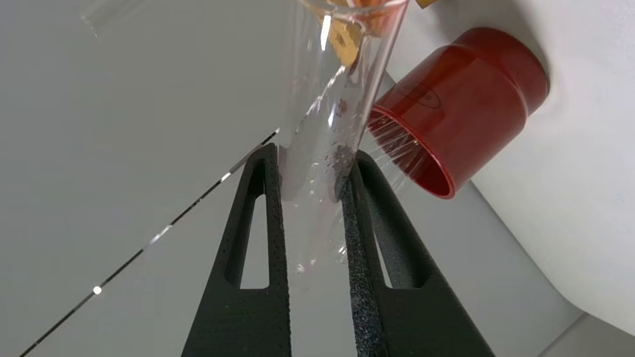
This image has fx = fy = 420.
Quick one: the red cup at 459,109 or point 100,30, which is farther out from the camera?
The more distant is point 100,30.
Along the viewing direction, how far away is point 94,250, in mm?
About 423 millimetres from the camera.
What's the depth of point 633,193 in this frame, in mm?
290 millimetres, roughly.
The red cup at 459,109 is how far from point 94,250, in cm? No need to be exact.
About 38 centimetres.
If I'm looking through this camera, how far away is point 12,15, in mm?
Estimated at 375 millimetres.
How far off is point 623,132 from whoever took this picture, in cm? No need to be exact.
It's 26 centimetres away.
